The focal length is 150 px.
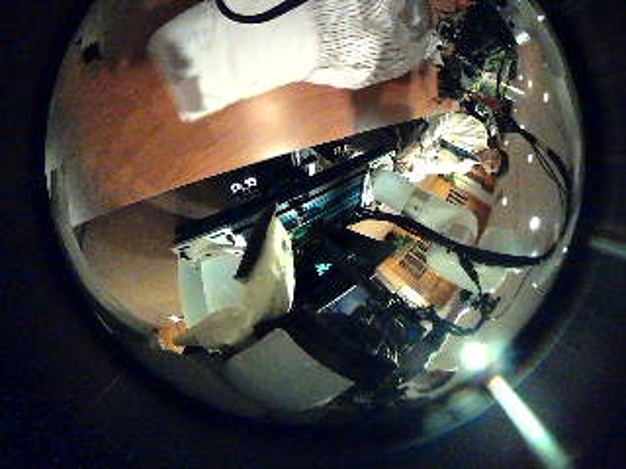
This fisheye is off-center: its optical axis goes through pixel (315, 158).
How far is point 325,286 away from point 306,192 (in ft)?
0.792

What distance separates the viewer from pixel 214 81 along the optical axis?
0.244 feet

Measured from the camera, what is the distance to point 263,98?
0.133 metres

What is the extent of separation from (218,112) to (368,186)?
39.3cm

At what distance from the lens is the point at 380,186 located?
1.259ft

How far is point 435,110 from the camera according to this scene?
40.0cm

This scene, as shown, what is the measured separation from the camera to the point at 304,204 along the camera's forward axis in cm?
30.5

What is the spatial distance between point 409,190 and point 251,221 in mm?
367

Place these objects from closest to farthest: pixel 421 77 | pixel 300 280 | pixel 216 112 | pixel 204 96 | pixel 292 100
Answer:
1. pixel 204 96
2. pixel 216 112
3. pixel 292 100
4. pixel 421 77
5. pixel 300 280

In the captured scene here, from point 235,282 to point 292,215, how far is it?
6.72 inches

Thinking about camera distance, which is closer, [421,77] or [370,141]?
[421,77]

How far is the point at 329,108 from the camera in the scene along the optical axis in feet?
0.586

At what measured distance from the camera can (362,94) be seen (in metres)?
0.199

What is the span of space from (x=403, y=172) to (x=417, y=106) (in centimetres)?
69.4

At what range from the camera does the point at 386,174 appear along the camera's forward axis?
0.388 metres

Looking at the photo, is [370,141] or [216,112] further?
[370,141]

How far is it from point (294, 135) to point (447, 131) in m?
1.084

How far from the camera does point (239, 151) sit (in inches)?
5.53

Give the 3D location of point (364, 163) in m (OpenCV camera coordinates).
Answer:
(0.126, 0.013, 0.366)

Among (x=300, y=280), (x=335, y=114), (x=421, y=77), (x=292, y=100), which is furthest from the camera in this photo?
(x=300, y=280)

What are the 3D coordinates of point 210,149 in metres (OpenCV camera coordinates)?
(-0.100, -0.008, 0.123)

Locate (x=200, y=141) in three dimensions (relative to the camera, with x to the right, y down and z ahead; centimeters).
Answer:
(-10.6, -1.5, 11.5)

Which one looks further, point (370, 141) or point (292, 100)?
point (370, 141)
